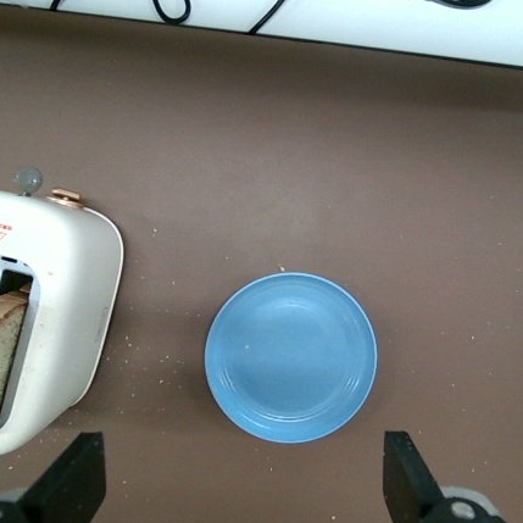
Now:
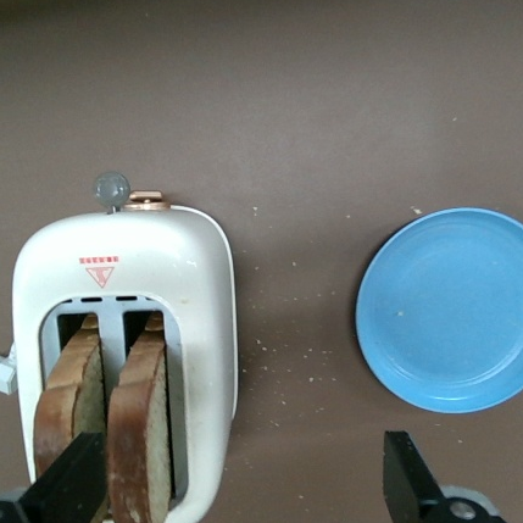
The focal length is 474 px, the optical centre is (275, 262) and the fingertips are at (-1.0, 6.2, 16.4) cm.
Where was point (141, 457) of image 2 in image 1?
out of view
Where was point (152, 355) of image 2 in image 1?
[11, 304]
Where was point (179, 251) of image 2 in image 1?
[60, 236]
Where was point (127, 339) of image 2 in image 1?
out of view
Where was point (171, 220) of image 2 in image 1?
[65, 213]
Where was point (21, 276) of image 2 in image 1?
out of view
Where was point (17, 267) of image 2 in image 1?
out of view
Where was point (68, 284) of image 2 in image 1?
out of view
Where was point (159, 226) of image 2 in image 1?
[51, 214]
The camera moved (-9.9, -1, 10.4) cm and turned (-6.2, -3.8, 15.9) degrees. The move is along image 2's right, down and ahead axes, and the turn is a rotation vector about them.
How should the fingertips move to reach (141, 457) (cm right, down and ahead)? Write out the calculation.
Match in image 1: out of view, so can't triangulate
Depth ~ 23.8 cm
Right of the camera = (x - centre x) * depth / focal length = (141 - 275) * 23.8 / 474 = -6.7 cm
Down from the camera = (y - centre y) * depth / focal length = (457 - 262) * 23.8 / 474 = 9.8 cm
Offset = (right, down, depth) - fingertips = (-6.7, 9.8, 23.8) - (-1.0, 6.2, 16.4) = (-5.7, 3.6, 7.4) cm
Between the fingers? no
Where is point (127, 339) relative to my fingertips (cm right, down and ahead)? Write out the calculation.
Match in image 1: out of view, so can't triangulate
Depth ~ 30.6 cm
Right of the camera = (x - centre x) * depth / focal length = (127 - 275) * 30.6 / 474 = -9.6 cm
Down from the camera = (y - centre y) * depth / focal length = (339 - 262) * 30.6 / 474 = 5.0 cm
Offset = (right, down, depth) - fingertips = (-9.6, 5.0, 30.6) - (-1.0, 6.2, 16.4) = (-8.6, -1.2, 14.2) cm
Between the fingers? no
